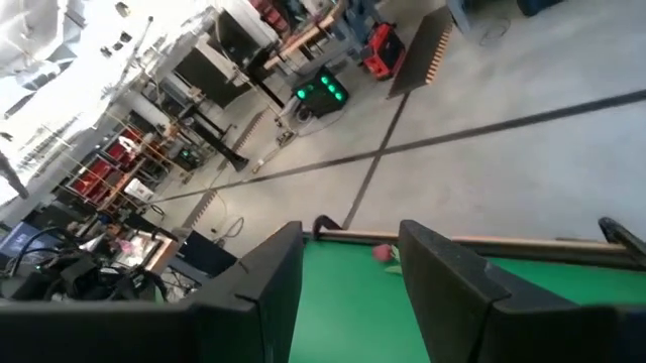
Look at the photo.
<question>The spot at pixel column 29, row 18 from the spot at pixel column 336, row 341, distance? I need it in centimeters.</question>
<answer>about 527.2 cm</answer>
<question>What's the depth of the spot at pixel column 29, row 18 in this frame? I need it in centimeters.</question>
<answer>about 390.0 cm</answer>
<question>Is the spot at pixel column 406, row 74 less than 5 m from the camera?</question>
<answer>yes</answer>
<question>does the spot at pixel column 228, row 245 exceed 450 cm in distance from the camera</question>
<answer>no</answer>
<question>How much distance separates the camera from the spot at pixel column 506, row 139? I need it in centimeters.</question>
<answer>about 177.5 cm</answer>
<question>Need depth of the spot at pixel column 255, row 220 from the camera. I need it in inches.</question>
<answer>about 130.2 in</answer>
